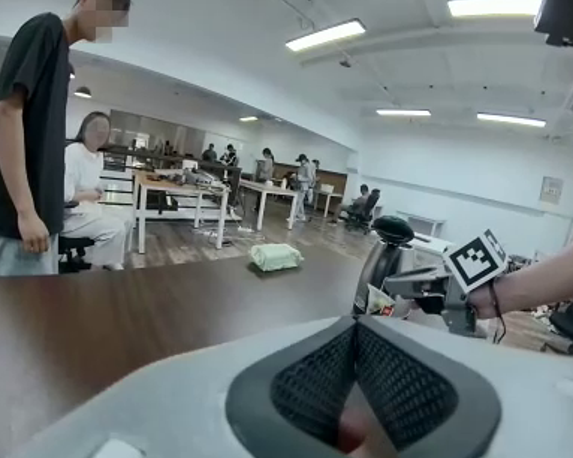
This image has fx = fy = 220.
Prompt: quick check: the spot at pixel (416,145) or the spot at pixel (519,136) closer to cam?
A. the spot at pixel (416,145)
B. the spot at pixel (519,136)
Response: B

Prompt: What's the camera depth reading for the spot at pixel (279,135)?
A. 20.9 feet
B. 7.0 feet
C. 14.5 feet
D. 10.1 feet
Response: A

Prompt: camera to the spot at pixel (454,45) distance pls
A. 6.1 feet
B. 11.7 feet
Response: A

Prompt: Estimate the distance from the camera to the spot at pixel (377,11).
A. 7.0 feet
B. 28.8 feet
C. 18.0 feet
D. 11.2 feet
Response: A

Prompt: Calculate the distance from the spot at pixel (311,307) to the spot at pixel (279,135).
A. 21.3 feet
B. 42.3 feet
Response: A

Prompt: For this image, is the spot at pixel (255,255) less than 5.5 feet away from the camera?
A. No
B. Yes
Response: B

Prompt: I'd like to know the distance between the spot at pixel (416,145) and the spot at pixel (454,45).
A. 9.7 feet
B. 46.0 feet
C. 21.1 feet
Response: A

